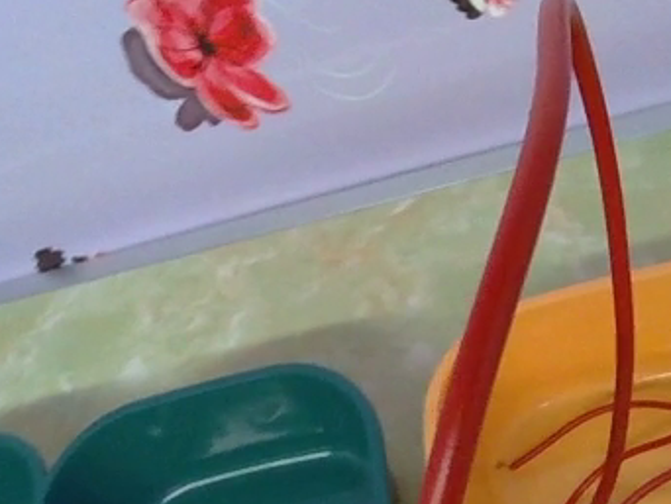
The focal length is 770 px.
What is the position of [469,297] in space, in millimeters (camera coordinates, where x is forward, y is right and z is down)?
(402, 72, 24)

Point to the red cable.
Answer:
(452,491)

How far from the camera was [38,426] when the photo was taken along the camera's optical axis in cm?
47.3

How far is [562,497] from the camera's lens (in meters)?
0.310

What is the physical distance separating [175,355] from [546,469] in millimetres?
238

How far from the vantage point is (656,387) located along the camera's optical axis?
0.320 metres

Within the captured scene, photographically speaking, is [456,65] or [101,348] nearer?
[456,65]

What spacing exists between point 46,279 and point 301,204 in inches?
8.49

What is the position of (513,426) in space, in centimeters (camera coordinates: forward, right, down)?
(33.2, 8.0, 7.8)

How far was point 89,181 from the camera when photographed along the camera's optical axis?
53.1 cm

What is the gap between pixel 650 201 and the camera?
39.4 cm

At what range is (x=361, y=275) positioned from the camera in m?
0.443

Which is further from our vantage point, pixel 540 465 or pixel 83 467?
pixel 83 467

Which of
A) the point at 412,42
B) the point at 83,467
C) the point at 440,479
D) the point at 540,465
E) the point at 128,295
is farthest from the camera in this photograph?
the point at 128,295

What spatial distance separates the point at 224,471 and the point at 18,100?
263mm

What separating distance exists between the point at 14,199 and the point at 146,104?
0.136 m

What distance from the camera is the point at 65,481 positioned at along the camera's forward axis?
1.142 feet

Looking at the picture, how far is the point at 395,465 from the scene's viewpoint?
0.356 m
